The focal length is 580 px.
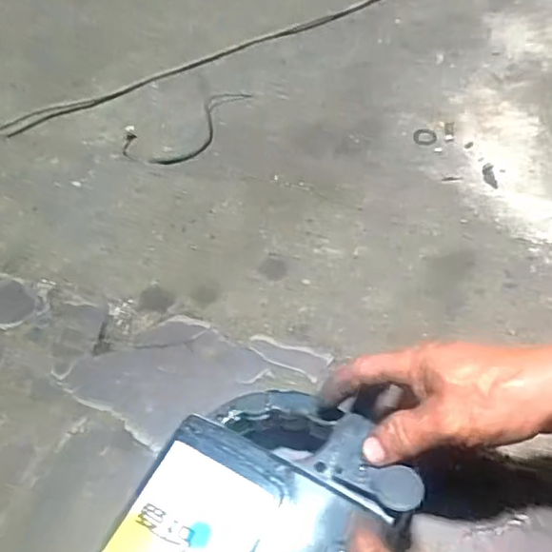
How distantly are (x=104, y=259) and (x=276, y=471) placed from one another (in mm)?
351

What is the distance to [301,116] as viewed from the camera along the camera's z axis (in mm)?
794

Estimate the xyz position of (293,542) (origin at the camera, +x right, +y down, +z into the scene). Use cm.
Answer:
(1.0, 15.5, 34.0)

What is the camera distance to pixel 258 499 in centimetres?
35.7

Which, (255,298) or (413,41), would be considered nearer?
(255,298)

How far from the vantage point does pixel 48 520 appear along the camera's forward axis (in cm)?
46.0

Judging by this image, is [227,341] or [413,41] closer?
[227,341]

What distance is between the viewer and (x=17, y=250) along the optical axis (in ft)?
2.080

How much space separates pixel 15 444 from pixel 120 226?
0.265m

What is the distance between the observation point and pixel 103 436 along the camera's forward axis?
497mm

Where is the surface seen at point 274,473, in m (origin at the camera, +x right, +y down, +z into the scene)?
(-0.001, 0.123, 0.365)

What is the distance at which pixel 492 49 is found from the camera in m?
0.837

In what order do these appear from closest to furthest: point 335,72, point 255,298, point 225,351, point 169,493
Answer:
1. point 169,493
2. point 225,351
3. point 255,298
4. point 335,72

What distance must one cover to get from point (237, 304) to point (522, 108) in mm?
478

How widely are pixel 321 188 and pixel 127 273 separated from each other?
0.825 ft

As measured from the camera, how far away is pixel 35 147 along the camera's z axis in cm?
79.6

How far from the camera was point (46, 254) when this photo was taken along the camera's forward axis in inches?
24.86

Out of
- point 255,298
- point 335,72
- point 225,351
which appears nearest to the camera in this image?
point 225,351

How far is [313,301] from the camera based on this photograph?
57.1 centimetres

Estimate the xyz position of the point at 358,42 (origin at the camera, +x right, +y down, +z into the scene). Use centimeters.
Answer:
(12.4, -35.3, 88.3)

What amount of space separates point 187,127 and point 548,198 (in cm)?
46.4

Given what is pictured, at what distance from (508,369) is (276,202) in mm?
408
